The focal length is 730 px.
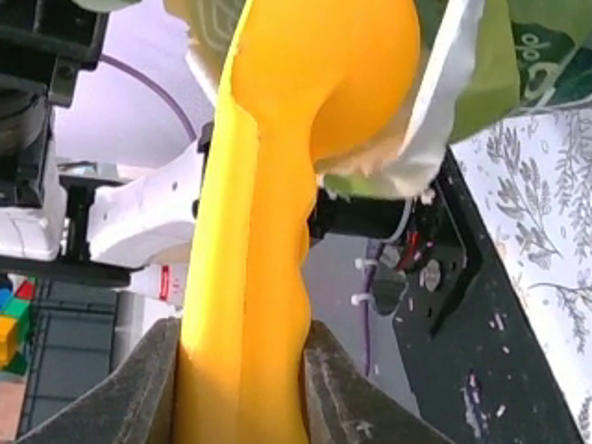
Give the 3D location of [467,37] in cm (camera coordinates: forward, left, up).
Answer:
(16.6, -3.8, 4.1)

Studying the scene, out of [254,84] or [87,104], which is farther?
[87,104]

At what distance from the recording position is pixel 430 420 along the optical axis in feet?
1.455

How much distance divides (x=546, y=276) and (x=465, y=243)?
0.306 feet

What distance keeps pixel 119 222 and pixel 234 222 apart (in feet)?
1.494

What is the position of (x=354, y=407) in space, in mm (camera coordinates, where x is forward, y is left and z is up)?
(97, -8, -25)

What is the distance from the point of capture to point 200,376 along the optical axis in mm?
117

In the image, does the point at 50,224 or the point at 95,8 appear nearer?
the point at 95,8

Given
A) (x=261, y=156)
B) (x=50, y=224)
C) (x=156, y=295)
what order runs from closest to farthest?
(x=261, y=156)
(x=50, y=224)
(x=156, y=295)

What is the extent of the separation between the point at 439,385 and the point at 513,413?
8.0 centimetres

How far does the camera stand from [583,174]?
32.8cm

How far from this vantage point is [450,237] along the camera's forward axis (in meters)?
0.439

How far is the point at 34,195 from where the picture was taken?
1.382 ft

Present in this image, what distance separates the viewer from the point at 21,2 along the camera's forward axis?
258mm

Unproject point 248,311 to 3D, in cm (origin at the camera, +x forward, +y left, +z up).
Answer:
(12.6, 0.8, -1.6)

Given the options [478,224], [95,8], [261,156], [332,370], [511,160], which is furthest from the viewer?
[478,224]

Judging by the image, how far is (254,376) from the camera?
118 millimetres

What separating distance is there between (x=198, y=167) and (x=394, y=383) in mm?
201

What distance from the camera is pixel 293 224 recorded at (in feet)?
0.465

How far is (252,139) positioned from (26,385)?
2.688m

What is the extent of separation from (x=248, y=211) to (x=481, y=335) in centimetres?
29.3

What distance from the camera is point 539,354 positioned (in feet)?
1.142

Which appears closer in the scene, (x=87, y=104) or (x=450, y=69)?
(x=450, y=69)
